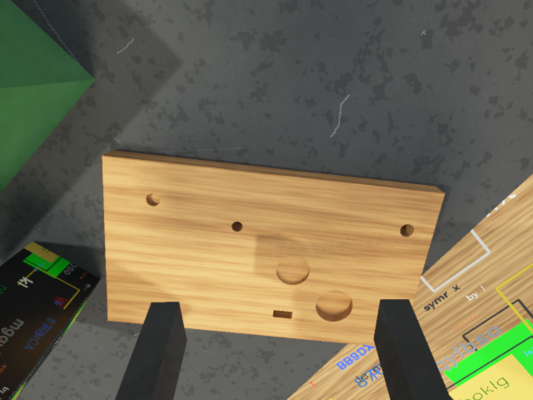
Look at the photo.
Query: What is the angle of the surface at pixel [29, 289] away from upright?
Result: 0 degrees.
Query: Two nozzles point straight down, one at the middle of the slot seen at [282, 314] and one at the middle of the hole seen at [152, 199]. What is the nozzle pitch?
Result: 97 mm.
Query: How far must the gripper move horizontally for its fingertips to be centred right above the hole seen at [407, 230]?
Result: 69 mm.
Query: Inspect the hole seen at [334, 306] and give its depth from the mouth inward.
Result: 6 mm.
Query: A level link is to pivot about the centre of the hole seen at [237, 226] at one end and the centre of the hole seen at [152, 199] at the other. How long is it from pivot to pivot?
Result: 45 mm.
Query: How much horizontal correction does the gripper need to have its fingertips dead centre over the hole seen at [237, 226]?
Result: 23 mm.
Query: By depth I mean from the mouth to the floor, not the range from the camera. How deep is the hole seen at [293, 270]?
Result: 3 mm.
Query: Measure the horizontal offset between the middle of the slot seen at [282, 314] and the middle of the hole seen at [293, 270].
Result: 29 mm.
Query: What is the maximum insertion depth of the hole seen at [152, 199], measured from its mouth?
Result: 4 mm.
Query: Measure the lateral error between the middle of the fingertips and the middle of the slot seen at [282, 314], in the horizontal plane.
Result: 43 mm.
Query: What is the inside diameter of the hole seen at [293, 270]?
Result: 18 mm.
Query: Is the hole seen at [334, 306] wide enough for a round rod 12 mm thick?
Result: Yep.
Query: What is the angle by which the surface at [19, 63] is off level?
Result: 90 degrees.
